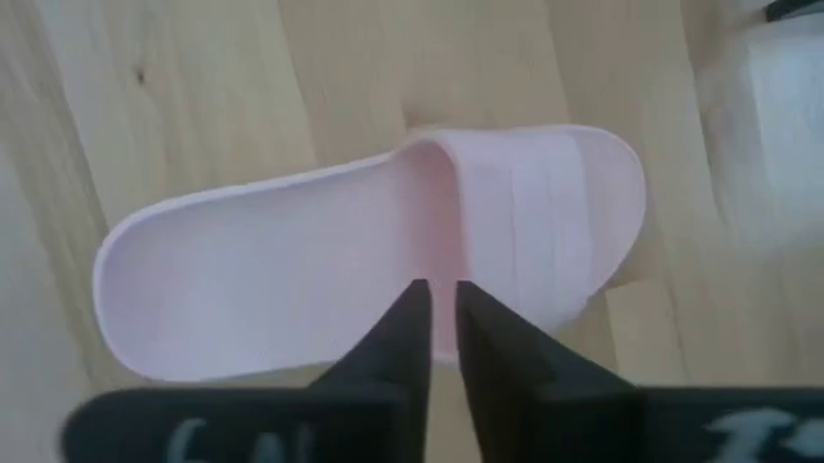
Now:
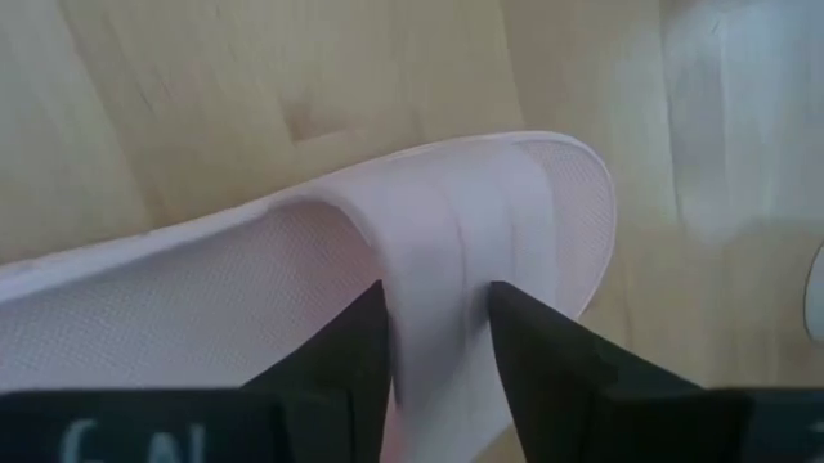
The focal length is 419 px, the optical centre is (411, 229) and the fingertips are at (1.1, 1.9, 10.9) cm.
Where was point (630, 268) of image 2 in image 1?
[672, 253]
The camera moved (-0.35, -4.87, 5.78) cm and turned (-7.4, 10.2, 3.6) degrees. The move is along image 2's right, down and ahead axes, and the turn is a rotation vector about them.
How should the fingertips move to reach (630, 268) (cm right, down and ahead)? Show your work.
In image 1: (672, 253)
Lens distortion: small
Without the rotation = (672, 253) rotated by (7.4, -10.2, -3.6) degrees = (578, 186)
Disparity in y = 186 - 268 = -82 px
Pixels from centre = 186 - 229 = -43 px
Depth = (focal length × move down - pixels from centre × move ahead) / disparity = (419 × (-4.87) - (-43) × 5.78) / (-82) = (-2040.53 - (-248.54)) / (-82) = -1791.99 / (-82) = 21.9 cm
Right of the camera = (x - centre x) × depth / focal length = (630 - 411) × 21.9 / 419 = 11.4 cm
Down from the camera = (y - centre y) × depth / focal length = (268 - 229) × 21.9 / 419 = 2.0 cm
Offset = (right, down, depth) - fingertips = (11.4, 2.0, 21.9) - (1.1, 1.9, 10.9) = (10.3, 0.1, 11.0) cm
Between the fingers? no
